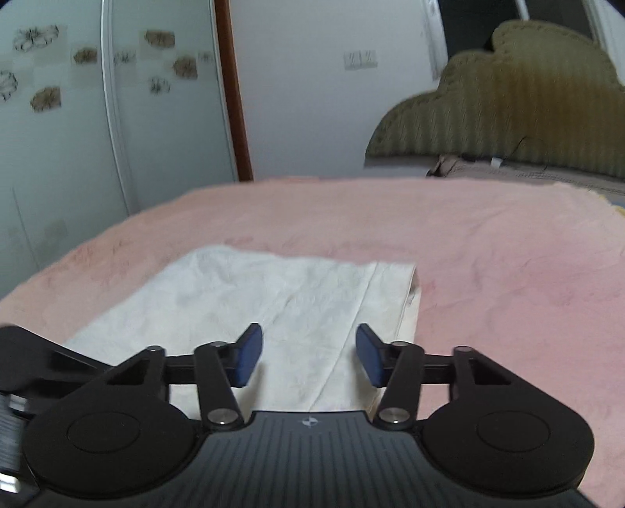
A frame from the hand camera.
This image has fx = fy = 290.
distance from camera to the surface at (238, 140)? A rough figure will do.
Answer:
160 cm
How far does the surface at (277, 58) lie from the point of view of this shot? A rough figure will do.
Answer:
134 cm
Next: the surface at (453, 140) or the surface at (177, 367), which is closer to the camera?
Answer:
the surface at (177, 367)
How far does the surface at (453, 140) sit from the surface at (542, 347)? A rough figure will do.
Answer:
128 cm
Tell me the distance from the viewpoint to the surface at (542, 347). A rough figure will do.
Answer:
18 cm
